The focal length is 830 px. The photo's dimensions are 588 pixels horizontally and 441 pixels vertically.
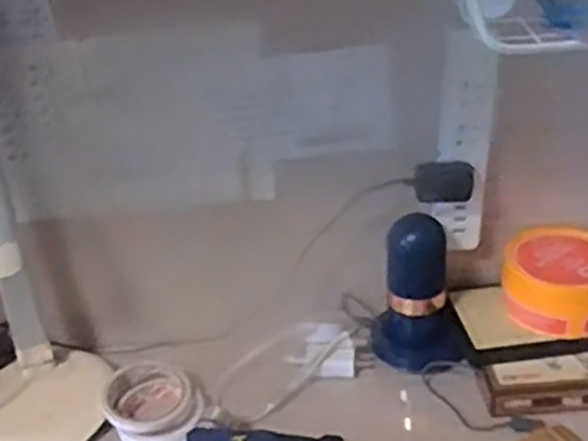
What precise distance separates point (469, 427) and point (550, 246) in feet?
0.66

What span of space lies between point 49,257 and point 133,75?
0.25 metres

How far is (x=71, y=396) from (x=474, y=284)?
446 millimetres

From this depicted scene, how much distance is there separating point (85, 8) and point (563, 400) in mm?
586

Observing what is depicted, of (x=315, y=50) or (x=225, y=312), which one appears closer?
(x=315, y=50)

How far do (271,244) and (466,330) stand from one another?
22.0 cm

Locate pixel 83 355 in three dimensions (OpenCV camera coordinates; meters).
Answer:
(-0.232, 0.148, 0.902)

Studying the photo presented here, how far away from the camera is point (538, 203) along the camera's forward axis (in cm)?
88.7

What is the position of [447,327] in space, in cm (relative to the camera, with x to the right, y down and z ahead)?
(15.7, 11.0, 86.6)

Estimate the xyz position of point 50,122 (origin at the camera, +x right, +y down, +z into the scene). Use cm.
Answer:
(-24.6, -9.9, 83.5)

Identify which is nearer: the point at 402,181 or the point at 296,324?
the point at 402,181

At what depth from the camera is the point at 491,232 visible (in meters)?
0.89

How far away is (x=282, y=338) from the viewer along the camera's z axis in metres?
0.90

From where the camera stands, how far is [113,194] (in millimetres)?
890

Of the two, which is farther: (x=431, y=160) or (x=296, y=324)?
(x=296, y=324)

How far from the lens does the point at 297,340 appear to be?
888 mm

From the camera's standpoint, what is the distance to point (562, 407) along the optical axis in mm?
812

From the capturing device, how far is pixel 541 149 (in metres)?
0.85

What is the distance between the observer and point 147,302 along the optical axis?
3.079ft

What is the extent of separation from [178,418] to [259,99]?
32.9cm

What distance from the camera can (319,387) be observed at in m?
0.87
